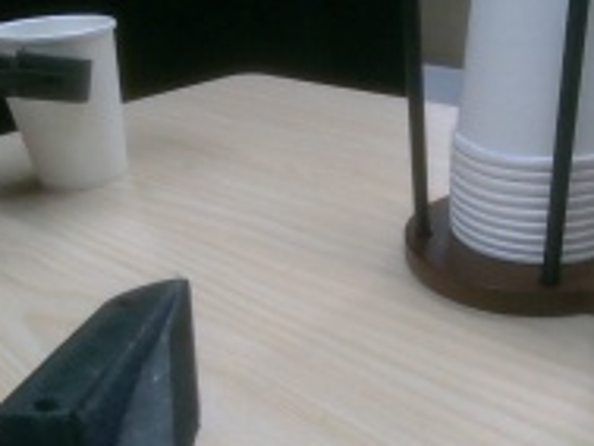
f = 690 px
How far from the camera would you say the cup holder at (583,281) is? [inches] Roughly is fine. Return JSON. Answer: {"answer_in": 10}
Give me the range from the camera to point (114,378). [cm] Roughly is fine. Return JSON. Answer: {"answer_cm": 7}
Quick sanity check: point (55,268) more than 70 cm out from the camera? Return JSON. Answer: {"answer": false}
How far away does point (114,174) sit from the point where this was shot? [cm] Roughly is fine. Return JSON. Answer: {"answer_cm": 44}
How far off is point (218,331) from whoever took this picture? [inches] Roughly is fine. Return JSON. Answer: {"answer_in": 11}
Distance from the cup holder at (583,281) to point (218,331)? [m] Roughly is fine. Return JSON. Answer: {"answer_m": 0.14}
